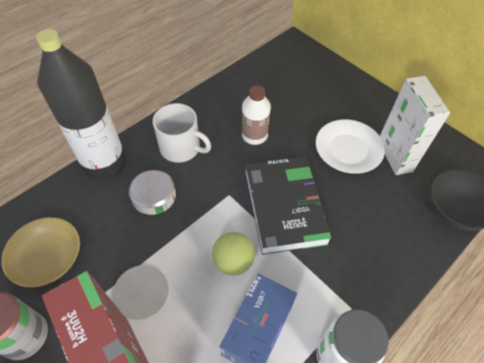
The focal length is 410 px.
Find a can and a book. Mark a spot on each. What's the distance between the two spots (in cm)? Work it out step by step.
Can: at (152, 192), depth: about 77.1 cm
Book: at (286, 206), depth: about 76.6 cm
Difference in the image plane: about 25.2 cm
Depth difference = 77.1 - 76.6 = 0.5 cm
Straight-line distance = sqrt(difference in the image plane^2 + depth difference^2) = sqrt(25.2^2 + 0.5^2) = 25.2 cm
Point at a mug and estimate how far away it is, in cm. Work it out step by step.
Position in the image: (178, 124)
Edges: (167, 105), (190, 159)
Size in the image = sqrt((190 - 167)^2 + (159 - 105)^2) = 59 px
True size: about 11.8 cm
Depth = focal length * true size / size in the image = 410 * 11.8 / 59 = 82.0 cm
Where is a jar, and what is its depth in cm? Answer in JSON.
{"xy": [354, 339], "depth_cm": 53.9}
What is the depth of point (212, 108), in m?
0.938
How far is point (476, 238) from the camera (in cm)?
172.2
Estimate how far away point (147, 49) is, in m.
2.356
